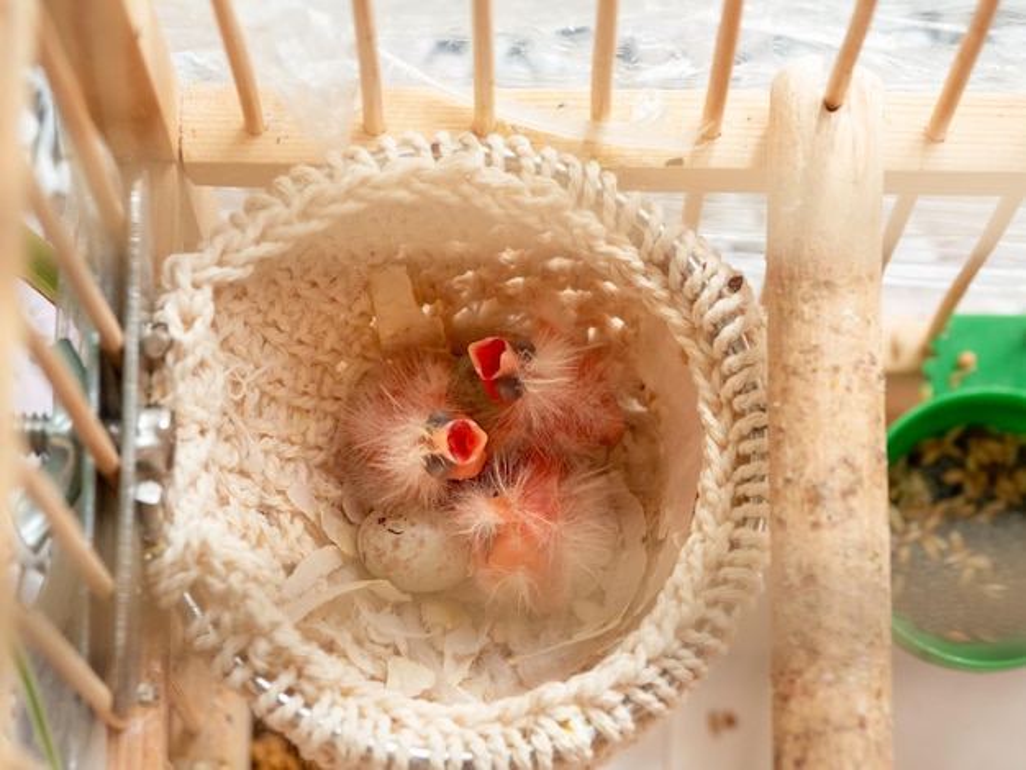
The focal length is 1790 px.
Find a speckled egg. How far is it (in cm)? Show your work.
Location: (413, 549)
Endpoints: (359, 529), (467, 569)
Size in pixels = sqrt((467 - 359)^2 + (569 - 529)^2) = 115 px
True size ≈ 1.7 cm
Depth = focal length * true size / size in pixels = 1790 * 1.7 / 115 = 26.5 cm
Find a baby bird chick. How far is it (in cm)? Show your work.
Location: (407, 434)
Endpoints: (389, 505), (428, 353)
Size in pixels = sqrt((428 - 389)^2 + (505 - 353)^2) = 157 px
True size ≈ 2.4 cm
Depth = focal length * true size / size in pixels = 1790 * 2.4 / 157 = 27.4 cm
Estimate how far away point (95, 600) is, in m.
0.234
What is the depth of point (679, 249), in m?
0.242
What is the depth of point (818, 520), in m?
0.223
